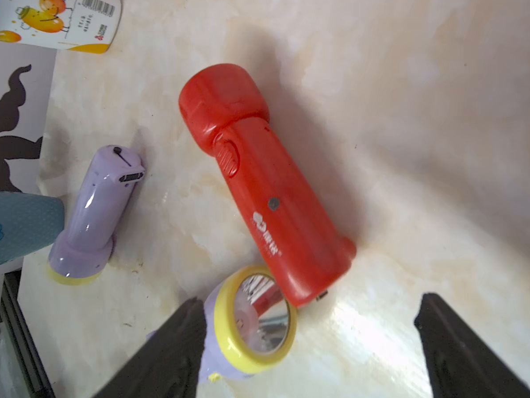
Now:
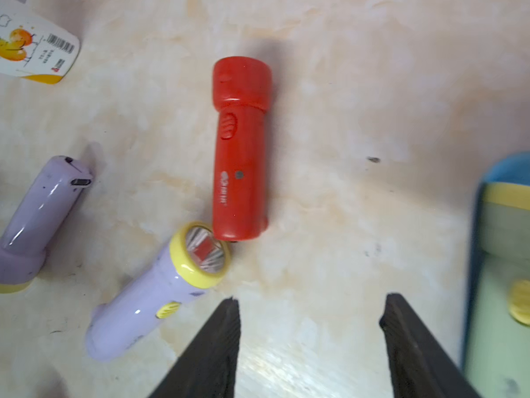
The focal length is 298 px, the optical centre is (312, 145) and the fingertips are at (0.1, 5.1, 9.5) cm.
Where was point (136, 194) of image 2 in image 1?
[187, 198]
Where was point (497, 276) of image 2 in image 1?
out of view
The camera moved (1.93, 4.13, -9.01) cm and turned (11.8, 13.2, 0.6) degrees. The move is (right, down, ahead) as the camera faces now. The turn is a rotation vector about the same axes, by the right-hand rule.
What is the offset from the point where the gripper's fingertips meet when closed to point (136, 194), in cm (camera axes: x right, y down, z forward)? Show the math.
Same point in image 1: (187, 198)
Lens distortion: small
Corrected for the turn = (187, 198) rotated by (-11.8, -13.2, -0.6) degrees = (84, 280)
Shift in y = 280 - 194 = 86 px
Pixels from centre = 280 - 145 = 135 px
Depth = (focal length · move down - pixels from centre · move ahead) / shift = (298 · 4.13 - 135 · (-9.01)) / 86 = (1230.74 - (-1216.35)) / 86 = 2447.09 / 86 = 28.5 cm
Right of the camera ≈ -16.8 cm
Down from the camera ≈ 4.4 cm
Offset = (right, down, depth) - fingertips = (-16.8, 4.4, 28.5) - (0.1, 5.1, 9.5) = (-16.9, -0.7, 19.0) cm
Between the fingers? no
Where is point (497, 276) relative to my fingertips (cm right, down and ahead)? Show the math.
Same point in image 1: out of view, so can't triangulate
Depth ≈ 14.0 cm
Right of the camera ≈ 8.8 cm
Down from the camera ≈ 5.7 cm
Offset = (right, down, depth) - fingertips = (8.8, 5.7, 14.0) - (0.1, 5.1, 9.5) = (8.7, 0.6, 4.5) cm
Between the fingers? no
